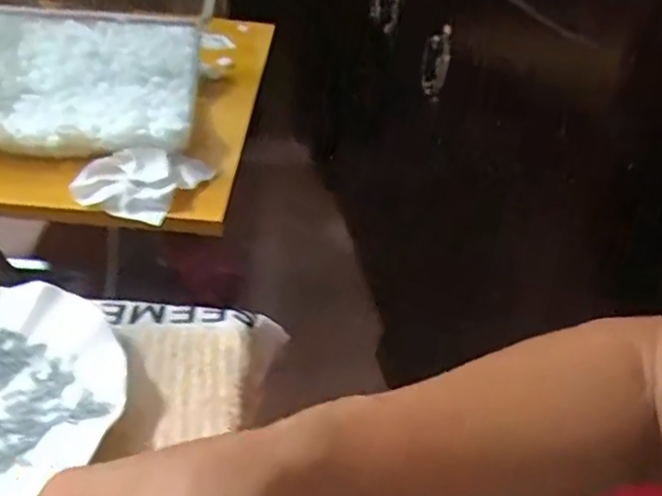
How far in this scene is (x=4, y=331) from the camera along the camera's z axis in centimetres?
39.7

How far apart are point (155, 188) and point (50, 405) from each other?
0.253m

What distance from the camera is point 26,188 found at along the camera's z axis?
603 mm

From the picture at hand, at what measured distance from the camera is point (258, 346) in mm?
438

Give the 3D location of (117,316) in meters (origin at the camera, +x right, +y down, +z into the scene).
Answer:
(-0.144, 0.046, 0.435)

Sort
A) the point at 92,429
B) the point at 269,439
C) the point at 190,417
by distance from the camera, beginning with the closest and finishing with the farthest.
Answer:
the point at 269,439 → the point at 92,429 → the point at 190,417

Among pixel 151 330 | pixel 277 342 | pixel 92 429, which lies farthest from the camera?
pixel 277 342

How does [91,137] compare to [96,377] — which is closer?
[96,377]

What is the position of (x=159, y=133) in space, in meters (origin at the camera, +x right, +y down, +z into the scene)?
(-0.157, -0.105, 0.591)

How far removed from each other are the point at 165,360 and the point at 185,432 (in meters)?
0.053

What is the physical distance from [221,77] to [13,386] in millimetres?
562

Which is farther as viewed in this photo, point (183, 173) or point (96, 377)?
point (183, 173)

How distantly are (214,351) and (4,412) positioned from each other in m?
0.123

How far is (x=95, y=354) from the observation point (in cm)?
38.1

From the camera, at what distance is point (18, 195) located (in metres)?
0.605

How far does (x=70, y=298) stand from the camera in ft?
1.345

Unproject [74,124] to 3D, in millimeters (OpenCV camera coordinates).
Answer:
(-233, -112, 588)

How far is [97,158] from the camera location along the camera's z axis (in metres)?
0.591

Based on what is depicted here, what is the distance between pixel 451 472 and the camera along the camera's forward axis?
270mm

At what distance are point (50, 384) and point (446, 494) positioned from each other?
23.3cm

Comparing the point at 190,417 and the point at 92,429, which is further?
the point at 190,417

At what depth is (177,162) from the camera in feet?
1.980

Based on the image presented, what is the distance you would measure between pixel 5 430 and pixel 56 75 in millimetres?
459
